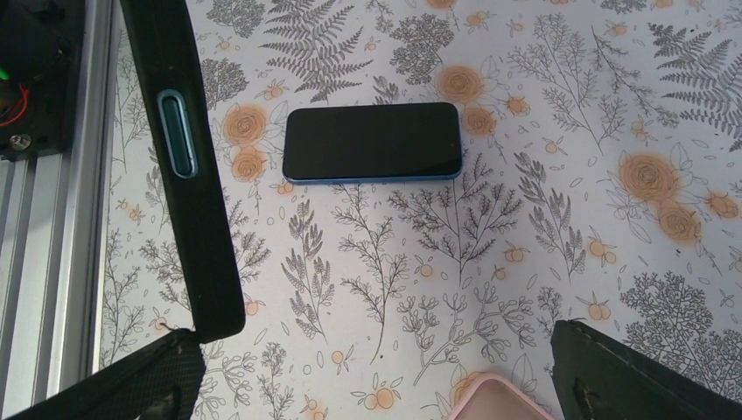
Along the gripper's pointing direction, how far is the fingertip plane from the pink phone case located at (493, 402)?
4.0 in.
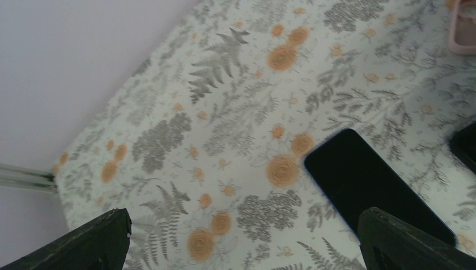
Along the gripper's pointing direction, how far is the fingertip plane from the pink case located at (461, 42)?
8.5 in.
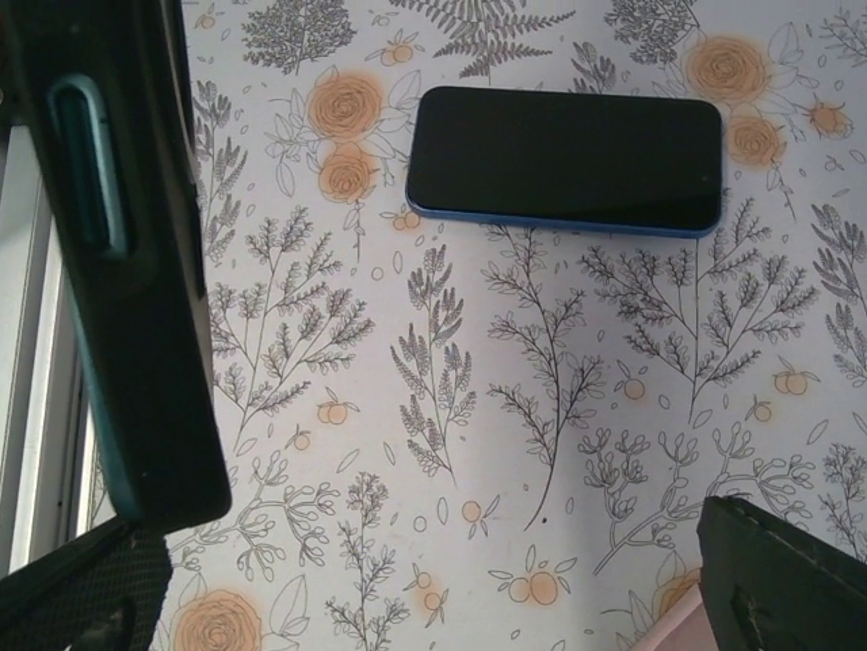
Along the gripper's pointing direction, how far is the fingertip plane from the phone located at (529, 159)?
8.6 in.
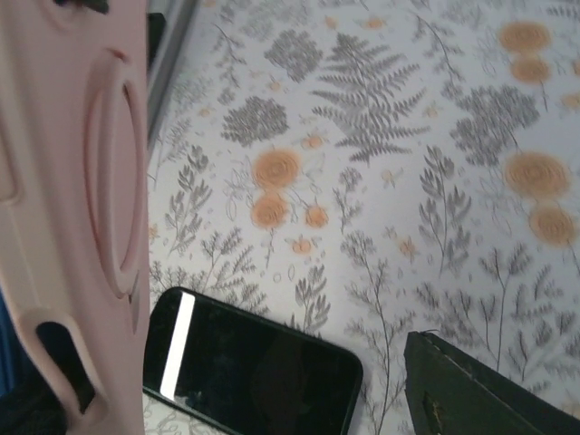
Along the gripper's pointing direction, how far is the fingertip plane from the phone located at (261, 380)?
4.4 in.
